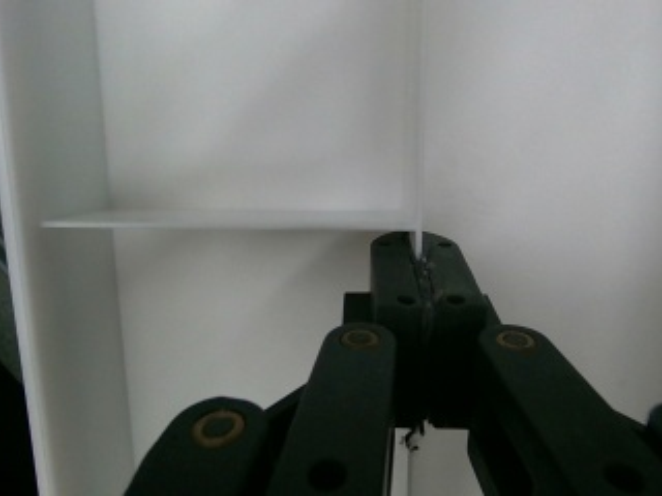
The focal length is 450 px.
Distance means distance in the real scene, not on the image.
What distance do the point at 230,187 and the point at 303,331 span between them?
0.07 meters

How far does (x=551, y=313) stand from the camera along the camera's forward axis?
18.1 centimetres

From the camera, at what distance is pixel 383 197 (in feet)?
0.59

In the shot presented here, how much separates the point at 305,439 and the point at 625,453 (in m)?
0.04

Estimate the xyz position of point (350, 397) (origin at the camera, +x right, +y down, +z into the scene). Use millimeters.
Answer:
(3, 22, 65)

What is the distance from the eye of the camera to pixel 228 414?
0.214 ft

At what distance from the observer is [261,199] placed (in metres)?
0.19

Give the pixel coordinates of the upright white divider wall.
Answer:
(416, 156)

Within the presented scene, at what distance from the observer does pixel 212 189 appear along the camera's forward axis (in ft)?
0.61

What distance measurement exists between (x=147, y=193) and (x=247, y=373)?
0.09m

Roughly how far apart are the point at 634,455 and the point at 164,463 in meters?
0.06

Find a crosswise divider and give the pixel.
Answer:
[222, 220]

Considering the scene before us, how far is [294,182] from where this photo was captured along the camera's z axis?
0.18m

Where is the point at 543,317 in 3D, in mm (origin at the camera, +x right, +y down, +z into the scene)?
(89, 29, 181)

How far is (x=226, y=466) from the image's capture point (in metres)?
0.06

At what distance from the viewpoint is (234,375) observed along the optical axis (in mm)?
197
